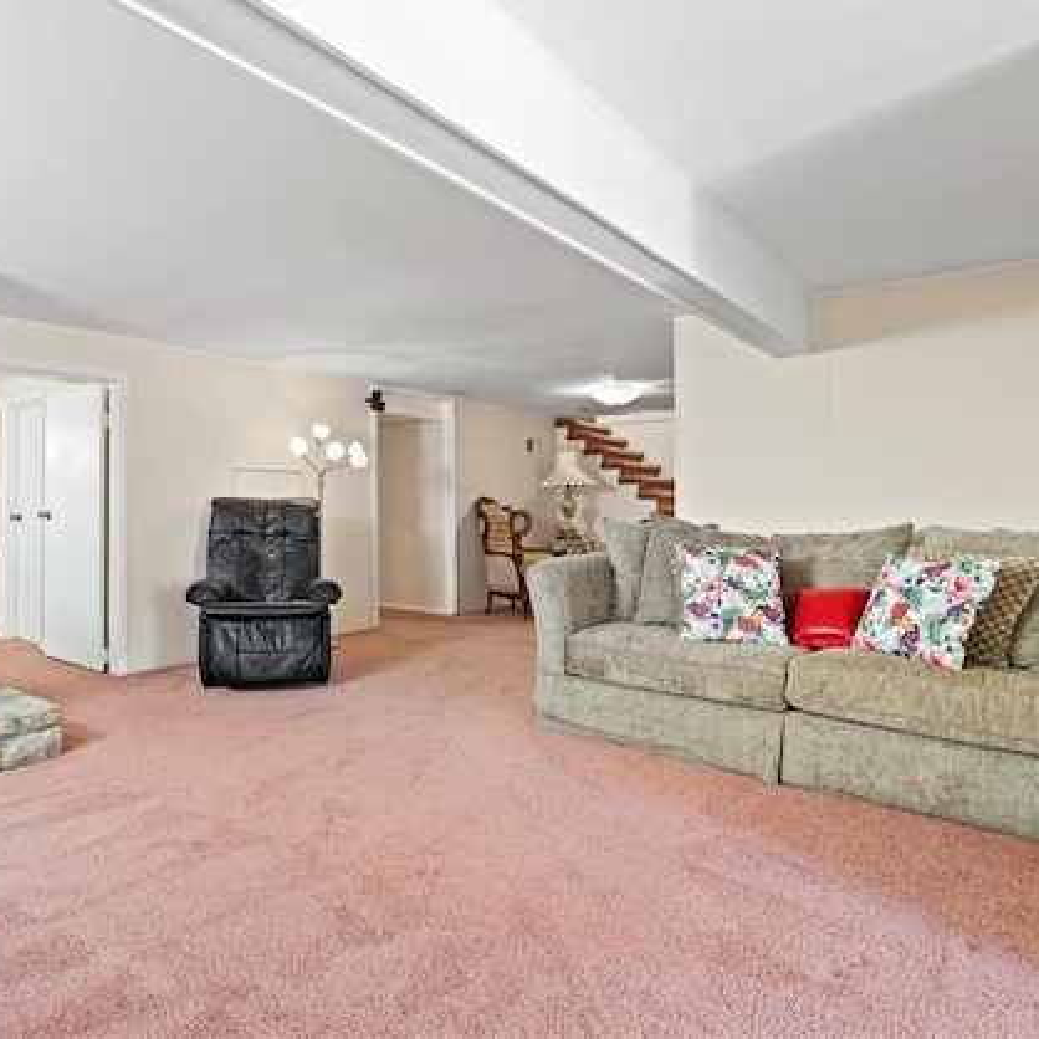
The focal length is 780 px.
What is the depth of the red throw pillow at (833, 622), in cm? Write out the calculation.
Edge pixels: (789, 618), (861, 618)
Real size ≈ 28.8 cm
Apparent size = 861 − 789 = 72 px
Depth = focal length × real size ÷ apparent size = 780 × 28.8 ÷ 72 = 312.0 cm
